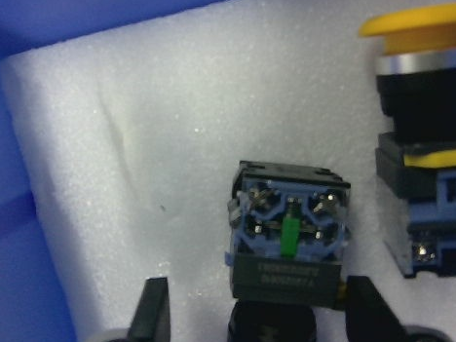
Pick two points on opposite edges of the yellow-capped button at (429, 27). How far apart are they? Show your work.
Real size ≈ 1.2 cm
Edge pixels: (427, 6), (432, 49)
Size in pixels = √((432 - 427)² + (49 - 6)²) = 43 px
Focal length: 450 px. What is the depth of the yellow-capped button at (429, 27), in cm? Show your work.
Distance = focal length × real size / size in pixels = 450 × 1.2 / 43 = 12.6 cm
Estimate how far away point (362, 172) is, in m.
0.16
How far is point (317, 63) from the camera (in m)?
0.16
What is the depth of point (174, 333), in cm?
17.6
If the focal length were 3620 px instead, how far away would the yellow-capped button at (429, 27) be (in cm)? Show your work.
Distance = focal length × real size / size in pixels = 3620 × 1.2 / 43 = 101.0 cm
